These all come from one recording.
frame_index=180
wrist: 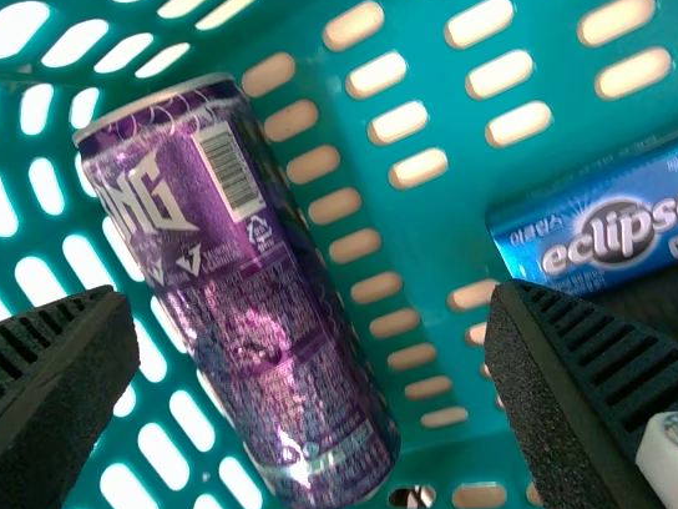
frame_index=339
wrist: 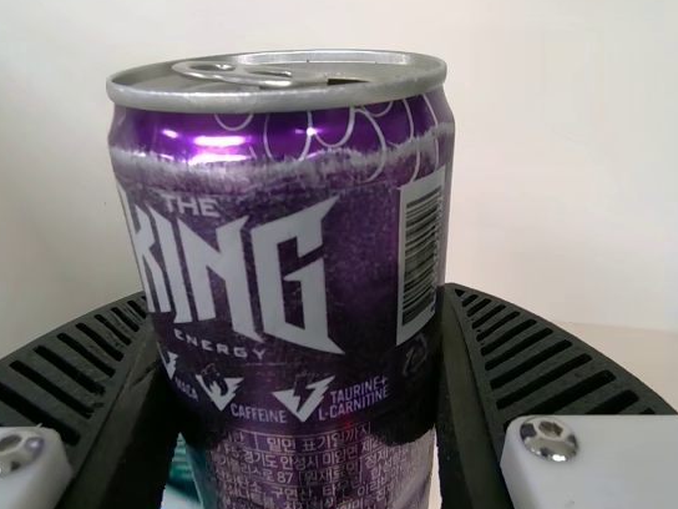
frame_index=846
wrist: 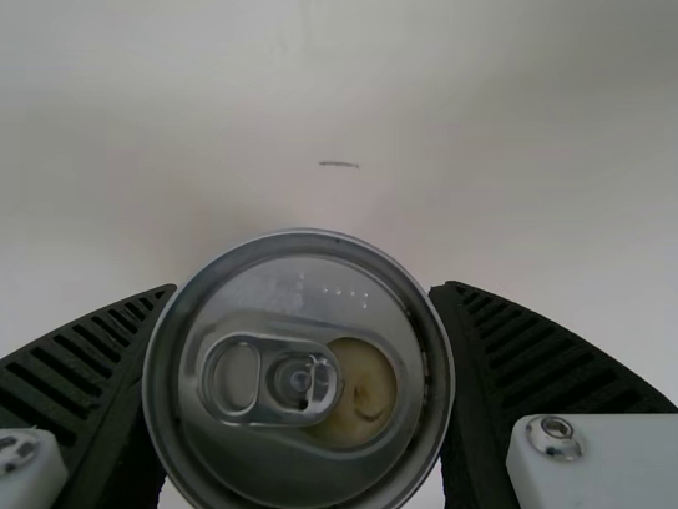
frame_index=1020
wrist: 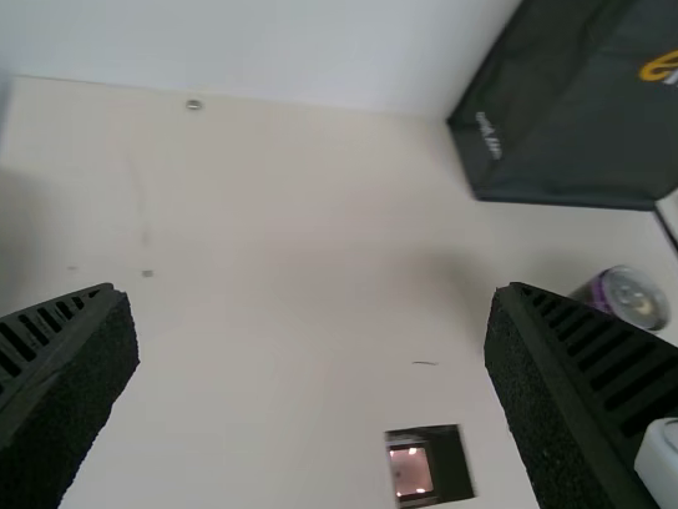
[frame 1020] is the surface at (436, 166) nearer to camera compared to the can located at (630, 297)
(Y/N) N.
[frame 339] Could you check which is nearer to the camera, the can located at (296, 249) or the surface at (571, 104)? The can located at (296, 249).
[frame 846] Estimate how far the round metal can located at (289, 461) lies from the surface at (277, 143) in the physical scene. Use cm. 21.8 cm.
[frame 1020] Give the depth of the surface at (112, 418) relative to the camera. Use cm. 34.9 cm.
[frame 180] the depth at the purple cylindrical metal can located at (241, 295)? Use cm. 14.7 cm.
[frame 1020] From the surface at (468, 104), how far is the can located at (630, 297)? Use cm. 33.4 cm.
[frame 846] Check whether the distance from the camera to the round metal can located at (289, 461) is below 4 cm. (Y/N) N.
